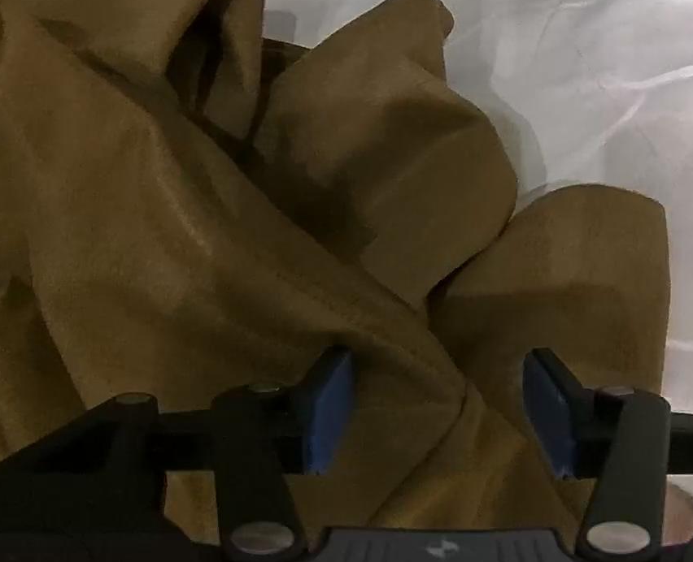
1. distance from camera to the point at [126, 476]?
70 mm, roughly.
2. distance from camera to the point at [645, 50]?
212 mm, roughly.
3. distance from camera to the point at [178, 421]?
87 mm, roughly.
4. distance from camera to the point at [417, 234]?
181 mm, roughly.
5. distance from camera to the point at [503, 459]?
142 mm, roughly.
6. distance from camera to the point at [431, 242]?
179 mm, roughly.
